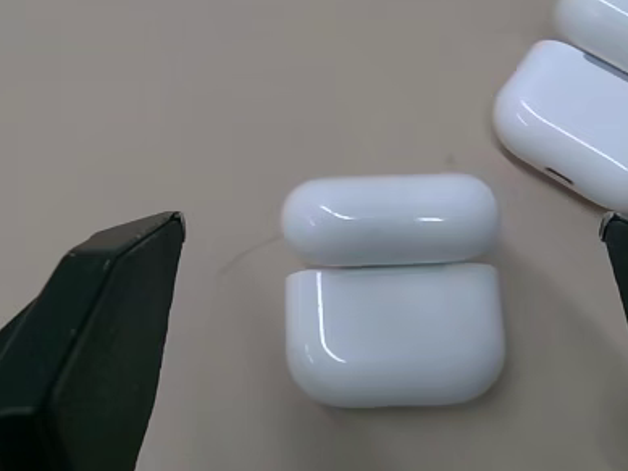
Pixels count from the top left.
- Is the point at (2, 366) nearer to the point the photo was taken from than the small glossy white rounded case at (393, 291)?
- Yep
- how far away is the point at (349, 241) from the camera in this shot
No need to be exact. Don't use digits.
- One hundred twenty-eight millimetres
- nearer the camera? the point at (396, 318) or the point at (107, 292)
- The point at (107, 292)
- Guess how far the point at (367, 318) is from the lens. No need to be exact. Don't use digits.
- One hundred twenty-eight millimetres
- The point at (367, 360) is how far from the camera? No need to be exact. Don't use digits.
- One hundred twenty-five millimetres
